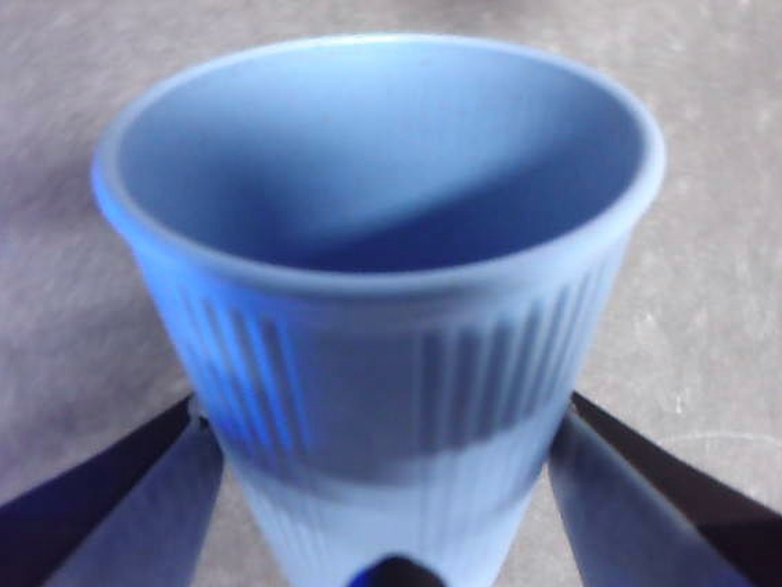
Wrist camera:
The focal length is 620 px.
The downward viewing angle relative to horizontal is 49°.
